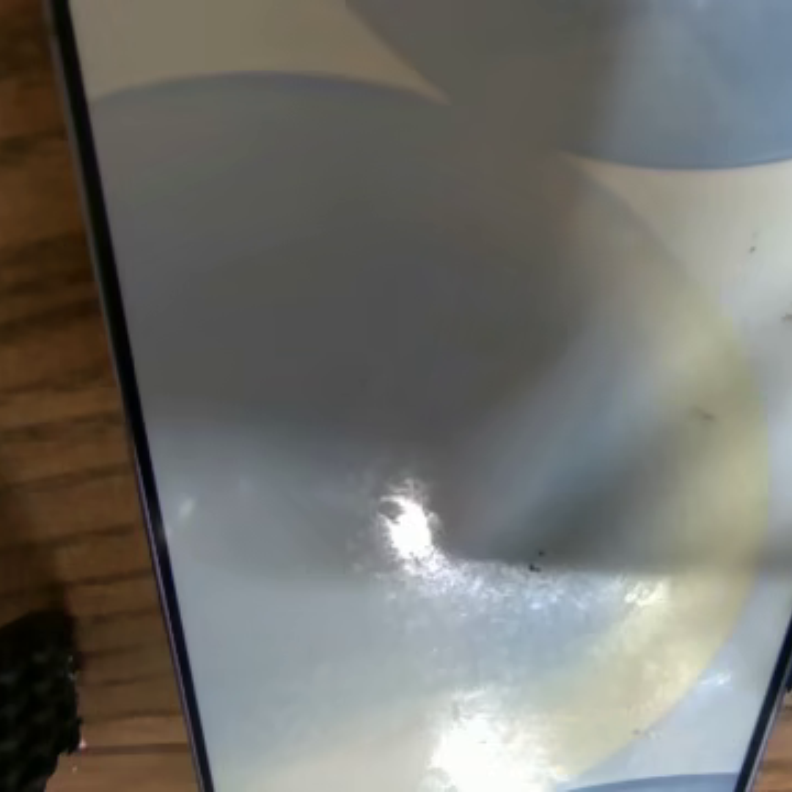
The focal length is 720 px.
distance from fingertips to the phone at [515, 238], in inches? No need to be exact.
roughly 2 inches
